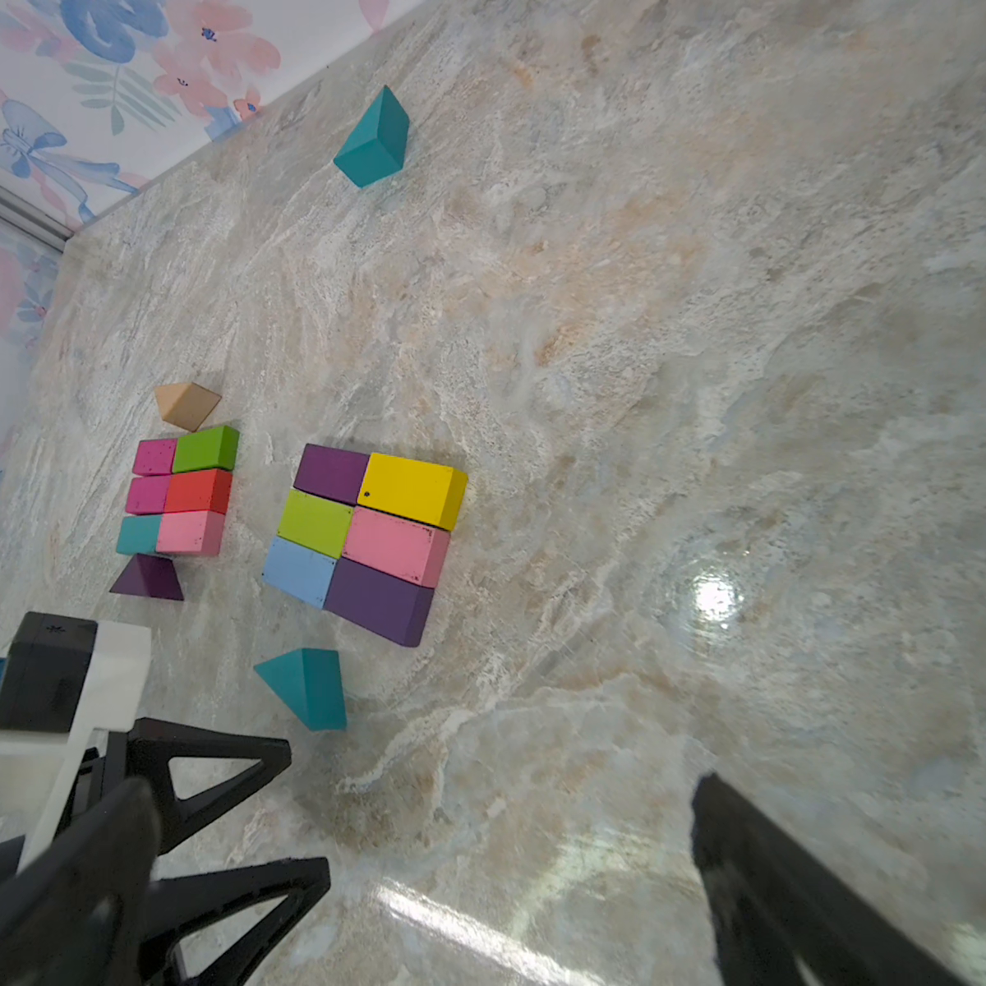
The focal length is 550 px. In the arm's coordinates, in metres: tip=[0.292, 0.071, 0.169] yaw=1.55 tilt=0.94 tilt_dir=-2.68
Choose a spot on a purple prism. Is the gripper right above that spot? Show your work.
Purple prism: pixel (370, 597)
Going straight down, the gripper lands at: (649, 747)
Offset right in the picture ≈ -0.135 m
Offset up in the picture ≈ 0.065 m
Picture right, in the arm's axes = (cos(yaw), sin(yaw)) = (cos(1.55), sin(1.55)) = (0.021, 1.000)
Picture up, in the arm's axes = (-sin(yaw), cos(yaw)) = (-1.000, 0.021)
Move = offset right × picture right + offset up × picture up = -0.135 × (0.021, 1.000) + 0.065 × (-1.000, 0.021) = (-0.068, -0.134) m
Goal = tip + move = (0.292, 0.071) + (-0.068, -0.134) = (0.224, -0.063) m
Distance to move = √((-0.068)² + (-0.134)²) = 0.150 m
Lined up (within 0.02 m)? 0.150 ≥ 0.02, so no
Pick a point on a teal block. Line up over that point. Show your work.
Teal block: pixel (370, 158)
Going straight down, the gripper lands at: (649, 747)
Offset right in the picture ≈ -0.142 m
Offset up in the picture ≈ 0.351 m
Picture right, in the arm's axes = (cos(yaw), sin(yaw)) = (cos(1.55), sin(1.55)) = (0.021, 1.000)
Picture up, in the arm's axes = (-sin(yaw), cos(yaw)) = (-1.000, 0.021)
Move = offset right × picture right + offset up × picture up = -0.142 × (0.021, 1.000) + 0.351 × (-1.000, 0.021) = (-0.354, -0.135) m
Goal = tip + move = (0.292, 0.071) + (-0.354, -0.135) = (-0.062, -0.064) m
Distance to move = √((-0.354)² + (-0.135)²) = 0.379 m
Already lined up (within 0.02 m)? 0.379 ≥ 0.02, so no
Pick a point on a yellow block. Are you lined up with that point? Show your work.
Yellow block: pixel (420, 490)
Going straight down, the gripper lands at: (649, 747)
Offset right in the picture ≈ -0.102 m
Offset up in the picture ≈ 0.116 m
Picture right, in the arm's axes = (cos(yaw), sin(yaw)) = (cos(1.55), sin(1.55)) = (0.021, 1.000)
Picture up, in the arm's axes = (-sin(yaw), cos(yaw)) = (-1.000, 0.021)
Move = offset right × picture right + offset up × picture up = -0.102 × (0.021, 1.000) + 0.116 × (-1.000, 0.021) = (-0.118, -0.100) m
Goal = tip + move = (0.292, 0.071) + (-0.118, -0.100) = (0.174, -0.029) m
Distance to move = √((-0.118)² + (-0.100)²) = 0.155 m
Lined up (within 0.02 m)? 0.155 ≥ 0.02, so no
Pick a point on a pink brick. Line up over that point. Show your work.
Pink brick: pixel (398, 545)
Going straight down, the gripper lands at: (649, 747)
Offset right in the picture ≈ -0.117 m
Offset up in the picture ≈ 0.090 m
Picture right, in the arm's axes = (cos(yaw), sin(yaw)) = (cos(1.55), sin(1.55)) = (0.021, 1.000)
Picture up, in the arm's axes = (-sin(yaw), cos(yaw)) = (-1.000, 0.021)
Move = offset right × picture right + offset up × picture up = -0.117 × (0.021, 1.000) + 0.090 × (-1.000, 0.021) = (-0.092, -0.115) m
Goal = tip + move = (0.292, 0.071) + (-0.092, -0.115) = (0.200, -0.044) m
Distance to move = √((-0.092)² + (-0.115)²) = 0.147 m
Already lined up (within 0.02 m)? 0.147 ≥ 0.02, so no
